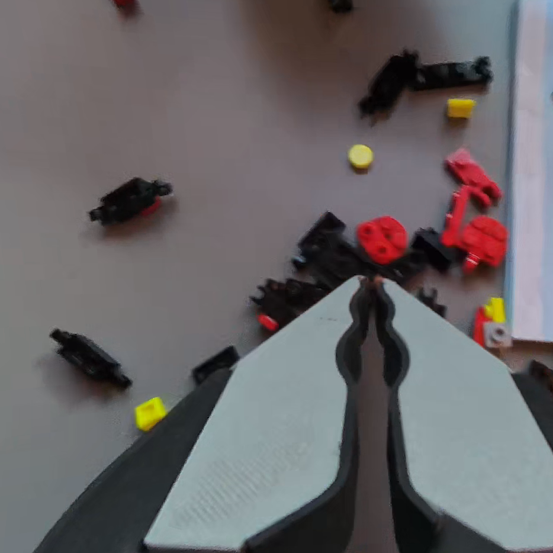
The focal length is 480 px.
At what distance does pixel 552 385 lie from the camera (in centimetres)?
13.7

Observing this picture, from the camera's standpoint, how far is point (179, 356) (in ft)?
0.558

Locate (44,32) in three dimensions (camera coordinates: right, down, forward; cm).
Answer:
(-8.4, -9.1, 21.5)

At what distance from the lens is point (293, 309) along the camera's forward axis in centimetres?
16.4

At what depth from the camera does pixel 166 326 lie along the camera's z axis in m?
0.174

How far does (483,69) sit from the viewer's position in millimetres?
170

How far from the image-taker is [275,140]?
0.605 feet

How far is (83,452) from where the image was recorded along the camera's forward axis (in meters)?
0.168

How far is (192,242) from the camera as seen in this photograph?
7.09 inches

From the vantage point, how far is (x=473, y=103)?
0.173 m

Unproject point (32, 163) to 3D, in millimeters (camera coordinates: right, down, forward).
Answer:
(-85, -39, 200)
